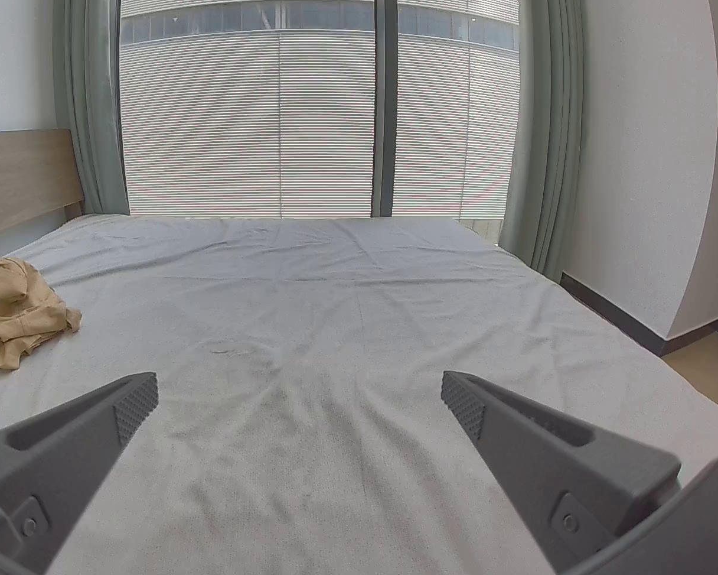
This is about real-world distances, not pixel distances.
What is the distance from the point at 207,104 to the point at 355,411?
59.09 inches

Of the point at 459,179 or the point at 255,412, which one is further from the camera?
the point at 459,179

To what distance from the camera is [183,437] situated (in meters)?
0.37

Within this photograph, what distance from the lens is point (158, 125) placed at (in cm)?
119.3

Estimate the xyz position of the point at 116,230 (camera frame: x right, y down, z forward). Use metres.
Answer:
(-1.038, -0.204, 1.044)

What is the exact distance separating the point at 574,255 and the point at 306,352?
168.0 centimetres

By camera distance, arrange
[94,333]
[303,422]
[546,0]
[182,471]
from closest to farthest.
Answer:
[182,471], [303,422], [94,333], [546,0]

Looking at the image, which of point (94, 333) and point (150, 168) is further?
point (150, 168)

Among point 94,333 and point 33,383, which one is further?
point 94,333

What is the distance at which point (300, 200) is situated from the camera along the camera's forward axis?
1.52 meters

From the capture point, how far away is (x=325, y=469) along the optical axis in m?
0.37

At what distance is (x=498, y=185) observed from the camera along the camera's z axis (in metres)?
1.57

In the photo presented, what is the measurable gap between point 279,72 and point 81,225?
1.24 meters

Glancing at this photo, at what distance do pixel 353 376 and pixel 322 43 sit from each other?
1497 millimetres

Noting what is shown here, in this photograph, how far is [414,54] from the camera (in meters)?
1.22

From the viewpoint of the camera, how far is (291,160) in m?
1.42

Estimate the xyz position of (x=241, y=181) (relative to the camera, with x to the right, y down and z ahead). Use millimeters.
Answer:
(-592, -526, 1409)

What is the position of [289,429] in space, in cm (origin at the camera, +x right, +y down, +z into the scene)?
(-9.1, 20.3, 41.6)

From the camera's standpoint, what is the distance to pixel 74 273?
0.68 m

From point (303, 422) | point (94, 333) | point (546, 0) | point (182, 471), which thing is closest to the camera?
point (182, 471)

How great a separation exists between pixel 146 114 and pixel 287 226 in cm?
97.8

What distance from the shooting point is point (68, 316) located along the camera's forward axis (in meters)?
0.47

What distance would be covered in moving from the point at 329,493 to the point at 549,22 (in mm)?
1990
